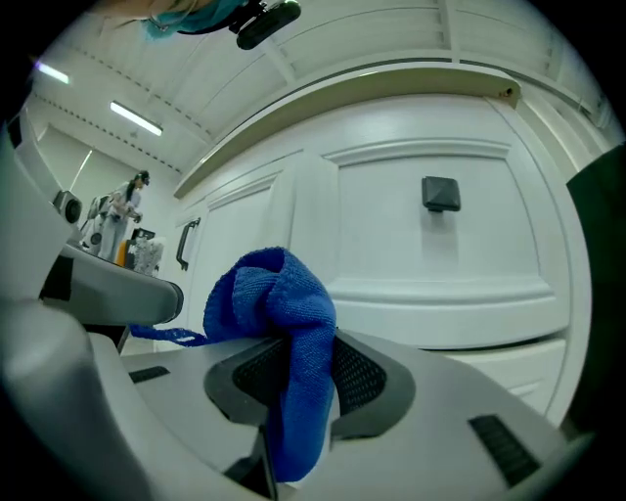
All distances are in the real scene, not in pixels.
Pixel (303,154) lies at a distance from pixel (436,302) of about 9 inches.
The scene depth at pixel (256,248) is 7 inches.
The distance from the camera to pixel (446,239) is 4 inches.
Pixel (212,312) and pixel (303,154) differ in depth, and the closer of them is pixel (212,312).
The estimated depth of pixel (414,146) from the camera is 4 inches.
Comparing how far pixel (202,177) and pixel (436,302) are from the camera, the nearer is pixel (436,302).
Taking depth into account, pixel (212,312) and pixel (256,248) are 4 inches apart.
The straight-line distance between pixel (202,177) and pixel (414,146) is 21 inches.
